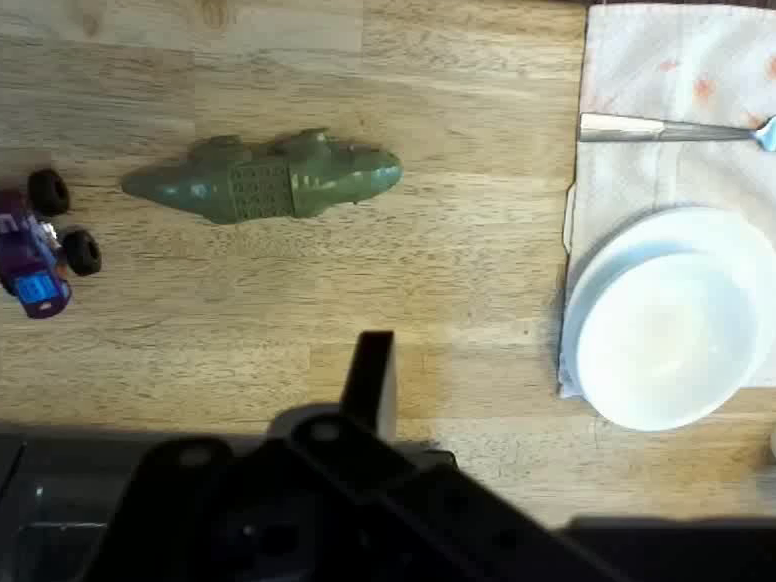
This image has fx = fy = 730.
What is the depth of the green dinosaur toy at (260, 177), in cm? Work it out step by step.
Real size ≈ 16.7 cm
Endpoints: (122, 187), (400, 167)
Size in the image = √((400 - 122)² + (187 - 167)²) = 279 px
Depth = focal length × real size / size in the image = 730 × 16.7 / 279 = 43.7 cm
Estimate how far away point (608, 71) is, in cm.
47.8
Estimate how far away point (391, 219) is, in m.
0.491
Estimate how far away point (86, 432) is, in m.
0.511
